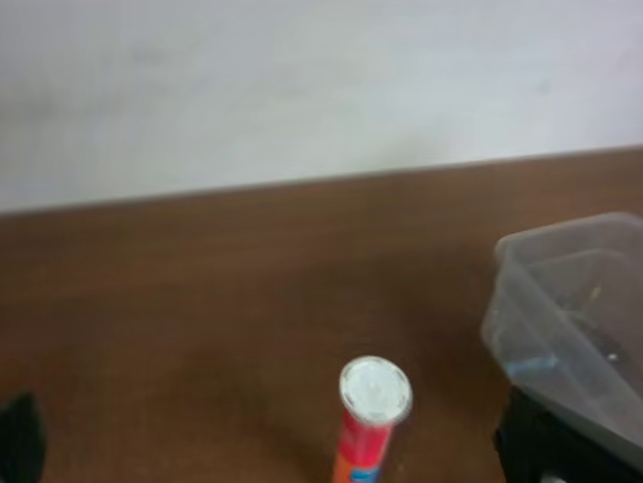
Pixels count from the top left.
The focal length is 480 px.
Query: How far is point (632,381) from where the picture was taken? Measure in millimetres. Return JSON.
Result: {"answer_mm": 405}
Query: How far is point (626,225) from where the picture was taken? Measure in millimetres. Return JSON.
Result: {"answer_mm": 401}
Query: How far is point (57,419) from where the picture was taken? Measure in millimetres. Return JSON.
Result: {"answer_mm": 349}
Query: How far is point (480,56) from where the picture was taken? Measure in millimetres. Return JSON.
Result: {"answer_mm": 550}
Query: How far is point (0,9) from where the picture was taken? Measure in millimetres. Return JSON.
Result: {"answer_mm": 412}
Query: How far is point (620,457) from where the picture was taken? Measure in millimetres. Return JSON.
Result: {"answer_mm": 69}
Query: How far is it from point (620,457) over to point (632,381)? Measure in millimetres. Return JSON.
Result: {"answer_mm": 405}
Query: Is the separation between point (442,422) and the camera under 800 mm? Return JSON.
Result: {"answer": true}
